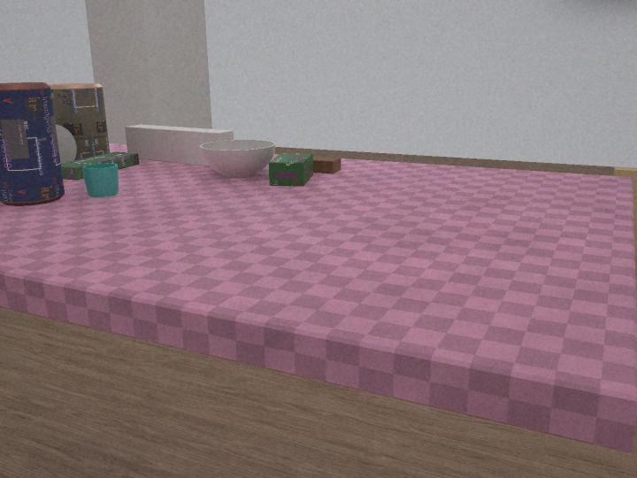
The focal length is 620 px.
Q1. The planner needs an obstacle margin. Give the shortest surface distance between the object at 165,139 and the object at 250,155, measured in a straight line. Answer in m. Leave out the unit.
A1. 0.016

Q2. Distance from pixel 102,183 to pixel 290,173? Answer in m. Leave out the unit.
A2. 0.208

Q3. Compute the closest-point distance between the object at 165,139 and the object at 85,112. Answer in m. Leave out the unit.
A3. 0.025

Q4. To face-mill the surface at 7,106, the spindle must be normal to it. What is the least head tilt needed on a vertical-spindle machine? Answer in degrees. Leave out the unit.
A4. 90

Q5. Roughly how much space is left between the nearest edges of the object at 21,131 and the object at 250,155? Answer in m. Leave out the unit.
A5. 0.164

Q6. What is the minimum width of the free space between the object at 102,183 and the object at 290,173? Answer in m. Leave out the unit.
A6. 0.168

